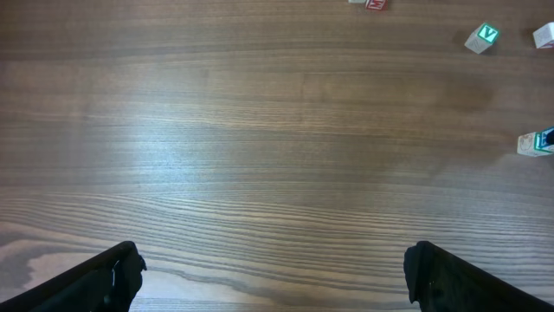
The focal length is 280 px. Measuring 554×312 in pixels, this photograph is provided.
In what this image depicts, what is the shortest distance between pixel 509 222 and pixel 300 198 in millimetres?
329

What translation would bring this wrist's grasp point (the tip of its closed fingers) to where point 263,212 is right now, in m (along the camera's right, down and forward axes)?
(-0.022, 0.055, 0.353)

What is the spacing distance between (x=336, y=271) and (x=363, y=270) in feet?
0.135

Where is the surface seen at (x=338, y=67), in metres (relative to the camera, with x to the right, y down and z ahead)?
(0.105, -0.155, 0.485)

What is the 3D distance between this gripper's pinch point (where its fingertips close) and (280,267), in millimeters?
366

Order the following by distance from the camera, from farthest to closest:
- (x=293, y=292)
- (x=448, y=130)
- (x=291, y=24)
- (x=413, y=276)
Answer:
1. (x=291, y=24)
2. (x=448, y=130)
3. (x=293, y=292)
4. (x=413, y=276)

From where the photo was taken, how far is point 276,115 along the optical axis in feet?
1.553

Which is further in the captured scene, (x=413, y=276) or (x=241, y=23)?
(x=241, y=23)

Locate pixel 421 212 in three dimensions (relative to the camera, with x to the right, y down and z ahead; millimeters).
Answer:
(228, 88, 442)

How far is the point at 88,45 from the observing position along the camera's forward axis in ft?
1.650

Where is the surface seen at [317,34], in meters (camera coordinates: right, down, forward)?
(0.070, -0.217, 0.496)

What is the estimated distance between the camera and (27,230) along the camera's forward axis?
0.454m

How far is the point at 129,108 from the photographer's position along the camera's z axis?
48.2 cm

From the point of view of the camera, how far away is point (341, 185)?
0.452m

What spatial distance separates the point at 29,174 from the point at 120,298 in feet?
1.754

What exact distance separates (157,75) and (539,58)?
2.175 feet

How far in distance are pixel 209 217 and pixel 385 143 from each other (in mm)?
310

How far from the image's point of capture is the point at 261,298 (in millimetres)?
428

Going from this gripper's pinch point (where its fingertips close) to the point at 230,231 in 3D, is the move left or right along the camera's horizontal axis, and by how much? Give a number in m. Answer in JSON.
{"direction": "left", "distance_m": 0.074}

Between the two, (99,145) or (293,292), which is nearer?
(293,292)

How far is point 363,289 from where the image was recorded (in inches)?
16.78

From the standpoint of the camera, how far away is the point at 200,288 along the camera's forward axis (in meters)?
0.433

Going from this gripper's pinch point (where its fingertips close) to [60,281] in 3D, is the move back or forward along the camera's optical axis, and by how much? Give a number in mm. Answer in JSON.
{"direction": "back", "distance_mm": 30}

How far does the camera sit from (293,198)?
17.74 inches

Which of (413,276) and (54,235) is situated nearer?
(413,276)

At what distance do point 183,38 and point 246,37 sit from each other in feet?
0.367

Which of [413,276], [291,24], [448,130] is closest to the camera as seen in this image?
[413,276]
